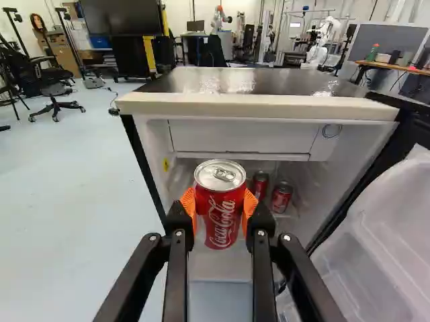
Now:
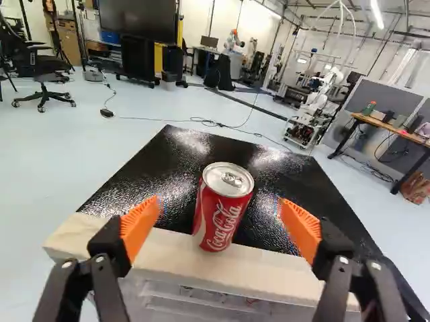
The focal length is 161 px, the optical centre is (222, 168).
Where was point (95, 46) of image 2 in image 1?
[88, 55]
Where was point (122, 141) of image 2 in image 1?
hidden
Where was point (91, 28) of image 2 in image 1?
[80, 38]
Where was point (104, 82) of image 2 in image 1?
[104, 86]
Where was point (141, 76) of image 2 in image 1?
[137, 74]
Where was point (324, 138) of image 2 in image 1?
hidden
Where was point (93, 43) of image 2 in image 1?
[85, 52]
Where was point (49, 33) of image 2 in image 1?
[43, 51]
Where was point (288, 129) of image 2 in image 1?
hidden
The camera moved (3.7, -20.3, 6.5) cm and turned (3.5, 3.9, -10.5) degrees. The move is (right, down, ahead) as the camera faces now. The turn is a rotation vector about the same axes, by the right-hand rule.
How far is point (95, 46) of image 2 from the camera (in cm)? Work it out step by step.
Same point in image 1: (88, 55)
Lens distortion: small
Without the rotation = (88, 55) rotated by (-3.5, -3.9, 10.5) degrees = (98, 40)
Shift in y = 40 − 46 = -6 px, too small to triangulate
Estimated depth ≈ 404.4 cm
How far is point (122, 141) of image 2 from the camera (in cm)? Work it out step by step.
Same point in image 1: hidden, so can't triangulate
Estimated depth ≈ 177.1 cm
